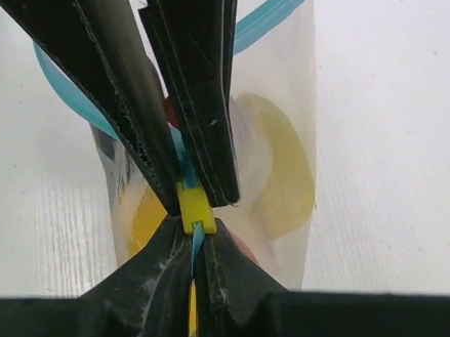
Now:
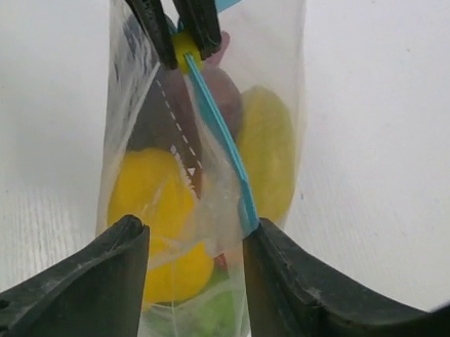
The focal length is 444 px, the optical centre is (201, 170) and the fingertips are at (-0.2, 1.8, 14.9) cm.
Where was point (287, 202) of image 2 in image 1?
[303, 214]
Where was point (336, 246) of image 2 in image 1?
[348, 257]
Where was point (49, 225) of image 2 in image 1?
[63, 228]
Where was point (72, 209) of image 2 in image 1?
[85, 213]
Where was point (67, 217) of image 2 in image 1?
[80, 221]
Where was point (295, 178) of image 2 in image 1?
[312, 188]
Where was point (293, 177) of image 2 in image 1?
[311, 188]
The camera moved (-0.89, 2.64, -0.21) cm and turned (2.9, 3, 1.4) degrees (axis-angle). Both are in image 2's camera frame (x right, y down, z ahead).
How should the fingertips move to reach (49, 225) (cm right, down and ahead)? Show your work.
Match in image 1: (63, 228)
Lens distortion: small
Corrected for the turn = (63, 228) rotated by (-2.9, -3, -1.4) degrees = (38, 256)
Shift in y = 256 - 225 = 31 px
Pixels from centre = 256 - 170 = 86 px
Depth = (focal length × move down - pixels from centre × move ahead) / shift = (444 × 2.64 - 86 × (-0.21)) / 31 = (1172.16 - (-18.06)) / 31 = 1190.22 / 31 = 38.4 cm
Right of the camera = (x - centre x) × depth / focal length = (49 - 201) × 38.4 / 444 = -13.1 cm
Down from the camera = (y - centre y) × depth / focal length = (225 - 170) × 38.4 / 444 = 4.8 cm
Offset = (right, down, depth) - fingertips = (-13.1, 4.8, 38.4) - (-0.2, 1.8, 14.9) = (-12.9, 3.0, 23.5) cm
Would the fingertips close on that exact spot? no
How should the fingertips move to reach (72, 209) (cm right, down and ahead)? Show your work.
Match in image 1: (85, 213)
Lens distortion: small
Corrected for the turn = (85, 213) rotated by (-2.9, -3, -1.4) degrees = (60, 240)
Shift in y = 240 - 209 = 31 px
Pixels from centre = 240 - 170 = 70 px
Depth = (focal length × move down - pixels from centre × move ahead) / shift = (444 × 2.64 - 70 × (-0.21)) / 31 = (1172.16 - (-14.7)) / 31 = 1186.86 / 31 = 38.3 cm
Right of the camera = (x - centre x) × depth / focal length = (72 - 201) × 38.3 / 444 = -11.1 cm
Down from the camera = (y - centre y) × depth / focal length = (209 - 170) × 38.3 / 444 = 3.4 cm
Offset = (right, down, depth) - fingertips = (-11.1, 3.4, 38.3) - (-0.2, 1.8, 14.9) = (-10.9, 1.6, 23.4) cm
Would the fingertips close on that exact spot? no
